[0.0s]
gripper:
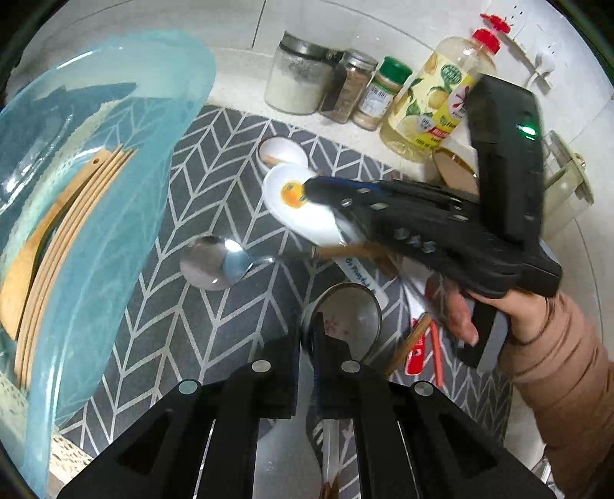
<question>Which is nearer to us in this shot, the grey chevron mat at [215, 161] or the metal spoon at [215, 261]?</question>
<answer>The metal spoon.</answer>
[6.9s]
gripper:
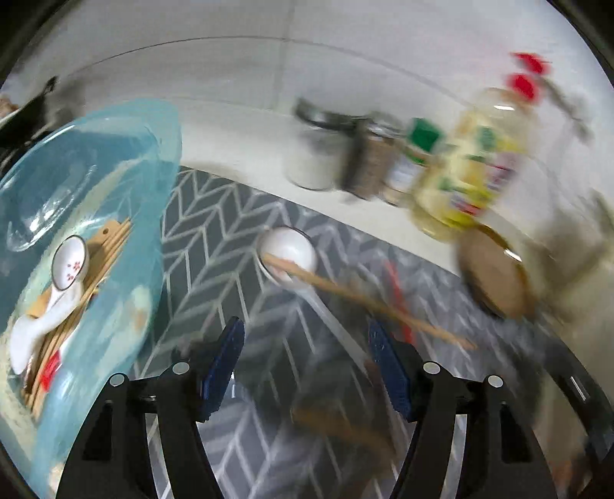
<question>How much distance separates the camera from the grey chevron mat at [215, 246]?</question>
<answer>0.193m.</answer>
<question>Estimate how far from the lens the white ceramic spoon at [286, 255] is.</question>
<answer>0.200m.</answer>
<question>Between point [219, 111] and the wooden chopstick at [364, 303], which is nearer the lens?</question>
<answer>The wooden chopstick at [364, 303].</answer>
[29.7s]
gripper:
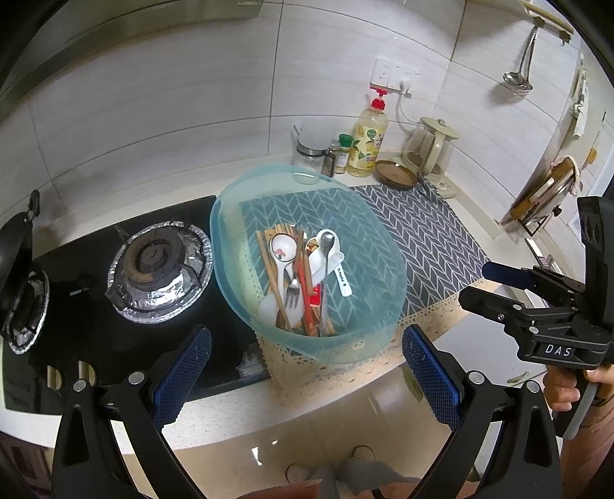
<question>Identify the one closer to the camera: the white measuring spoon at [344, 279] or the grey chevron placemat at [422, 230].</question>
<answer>The white measuring spoon.</answer>
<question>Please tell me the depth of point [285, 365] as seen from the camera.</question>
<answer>0.298m.</answer>
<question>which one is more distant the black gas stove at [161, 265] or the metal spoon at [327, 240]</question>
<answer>The metal spoon.</answer>
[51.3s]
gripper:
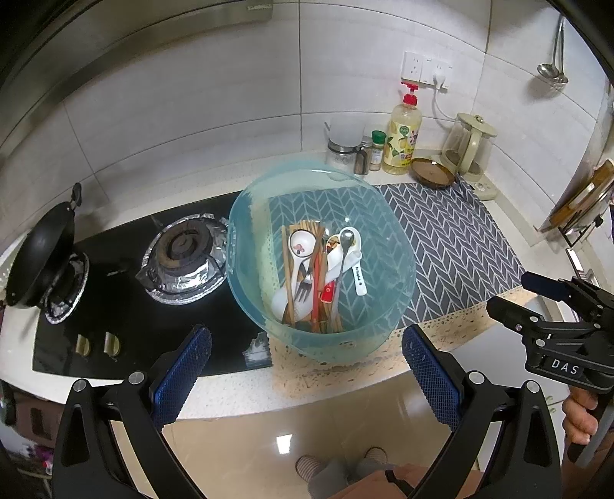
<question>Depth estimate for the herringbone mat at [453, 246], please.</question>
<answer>0.453m.</answer>
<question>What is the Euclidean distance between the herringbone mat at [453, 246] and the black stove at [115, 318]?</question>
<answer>0.730m.</answer>
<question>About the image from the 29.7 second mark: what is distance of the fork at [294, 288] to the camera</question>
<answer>0.344m.</answer>
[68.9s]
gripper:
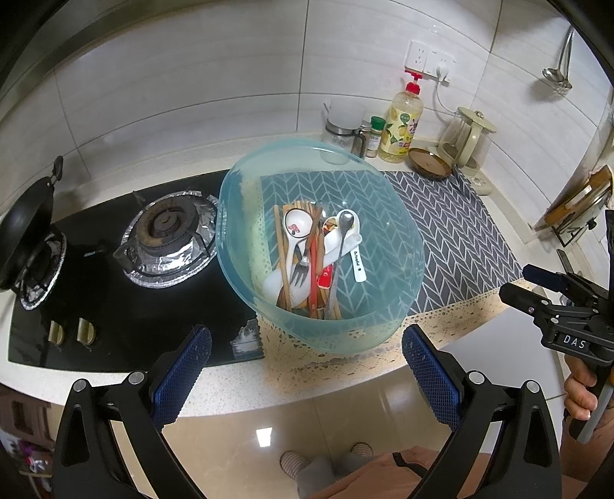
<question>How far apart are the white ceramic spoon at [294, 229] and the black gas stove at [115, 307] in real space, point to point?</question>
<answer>0.331m.</answer>
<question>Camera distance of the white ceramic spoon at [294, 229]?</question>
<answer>0.364m.</answer>
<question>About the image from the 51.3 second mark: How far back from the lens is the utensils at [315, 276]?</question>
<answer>0.365m.</answer>
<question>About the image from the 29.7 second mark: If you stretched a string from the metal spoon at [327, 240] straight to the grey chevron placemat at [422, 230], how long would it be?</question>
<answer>0.284m.</answer>
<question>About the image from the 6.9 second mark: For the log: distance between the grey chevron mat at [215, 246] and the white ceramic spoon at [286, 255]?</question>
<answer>0.062m.</answer>
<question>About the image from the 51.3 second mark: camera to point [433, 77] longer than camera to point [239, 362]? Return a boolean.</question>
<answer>True</answer>
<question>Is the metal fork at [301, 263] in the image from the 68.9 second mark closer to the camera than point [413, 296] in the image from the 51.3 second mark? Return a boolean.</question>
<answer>True</answer>
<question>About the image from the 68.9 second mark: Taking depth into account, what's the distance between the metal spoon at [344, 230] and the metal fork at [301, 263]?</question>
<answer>0.092m.</answer>
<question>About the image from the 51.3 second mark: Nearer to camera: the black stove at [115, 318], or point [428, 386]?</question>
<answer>Point [428, 386].</answer>
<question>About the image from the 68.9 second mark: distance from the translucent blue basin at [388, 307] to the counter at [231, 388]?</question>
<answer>0.217m.</answer>
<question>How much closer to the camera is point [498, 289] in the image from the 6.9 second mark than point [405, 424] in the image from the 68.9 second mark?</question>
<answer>0.641m.</answer>
